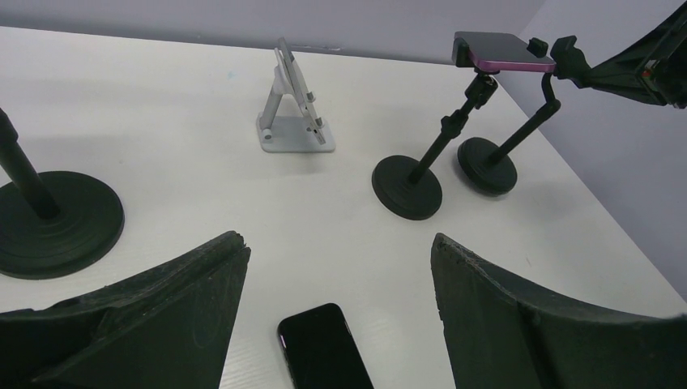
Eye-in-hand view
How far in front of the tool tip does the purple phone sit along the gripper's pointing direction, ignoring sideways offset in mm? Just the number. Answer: 240
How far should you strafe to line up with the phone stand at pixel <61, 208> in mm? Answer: 268 left
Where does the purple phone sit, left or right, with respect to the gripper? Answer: right
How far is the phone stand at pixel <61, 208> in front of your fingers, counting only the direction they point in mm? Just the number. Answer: 115
